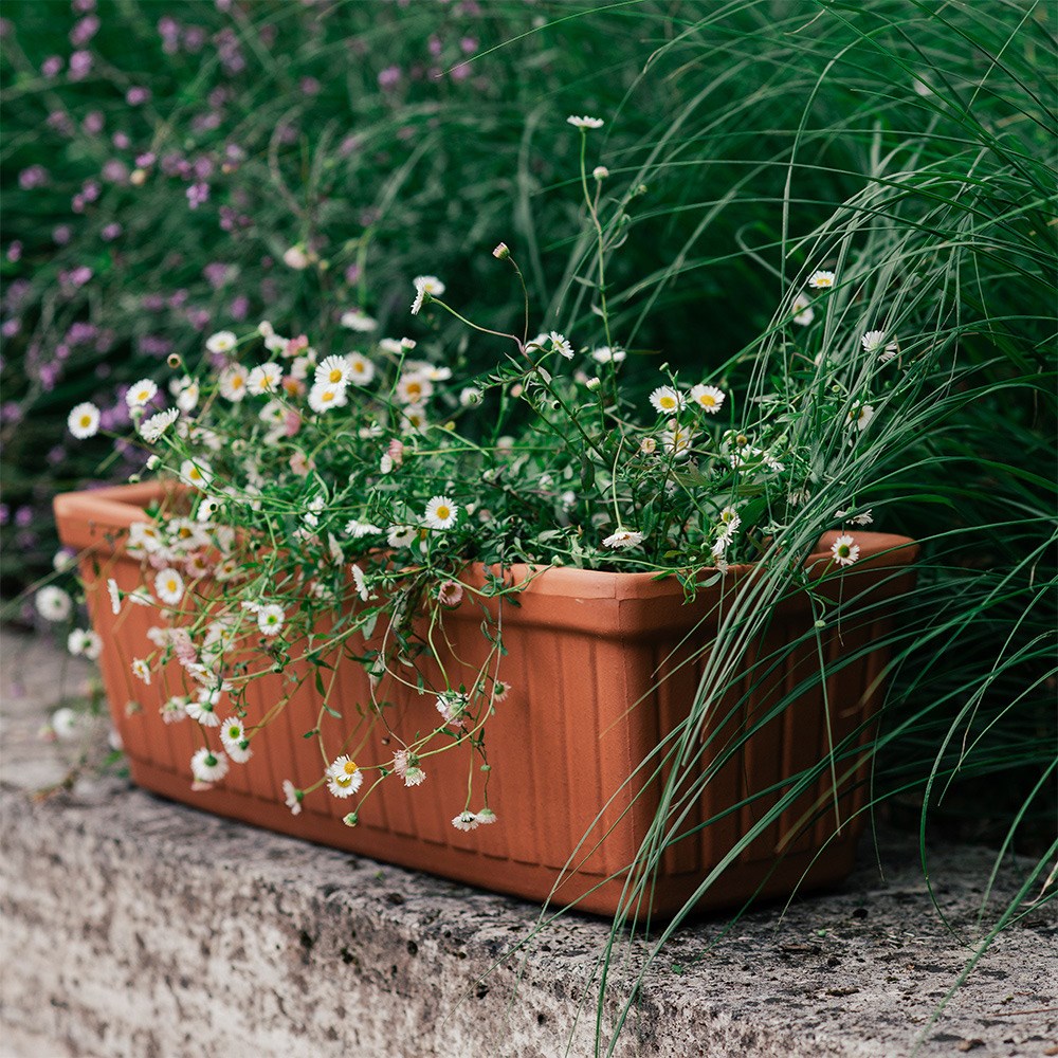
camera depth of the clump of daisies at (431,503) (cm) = 105.3
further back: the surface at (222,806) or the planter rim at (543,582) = surface at (222,806)
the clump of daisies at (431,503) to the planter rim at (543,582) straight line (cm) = 7.1
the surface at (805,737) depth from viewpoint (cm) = 107.6
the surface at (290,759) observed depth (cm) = 121.1
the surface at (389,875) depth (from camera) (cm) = 118.1
